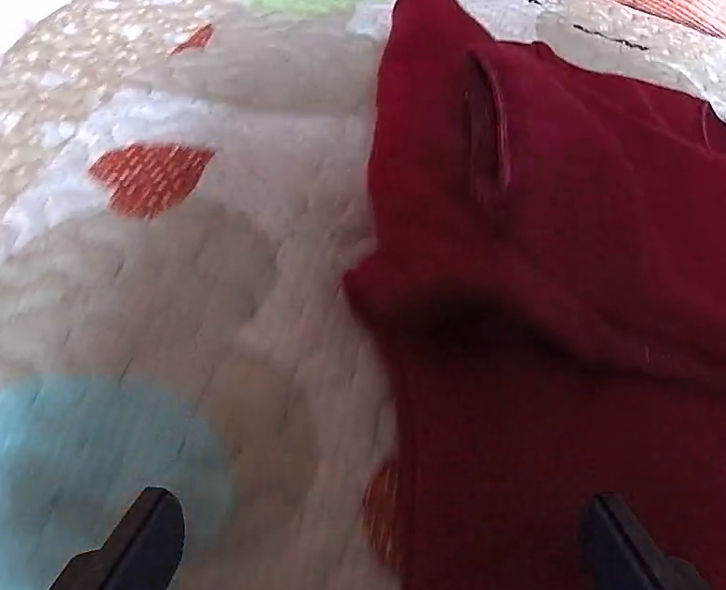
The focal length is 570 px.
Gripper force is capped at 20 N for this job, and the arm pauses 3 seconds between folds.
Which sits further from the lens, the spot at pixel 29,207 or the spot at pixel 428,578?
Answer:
the spot at pixel 29,207
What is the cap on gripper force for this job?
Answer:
20 N.
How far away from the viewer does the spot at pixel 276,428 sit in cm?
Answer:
around 13.7 centimeters
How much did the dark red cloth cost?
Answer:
The photo can't tell that.
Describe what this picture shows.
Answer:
A dark red piece of cloth, partly folded over, lies on a pale quilted cover with beige, blue and orange-red shapes, with two dark gripper tips at the bottom edge.
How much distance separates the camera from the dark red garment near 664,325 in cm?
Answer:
around 14.8 centimeters
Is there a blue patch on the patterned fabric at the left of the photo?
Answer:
Yes, a light blue one.
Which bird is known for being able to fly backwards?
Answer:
The hummingbird is known for flying backwards.
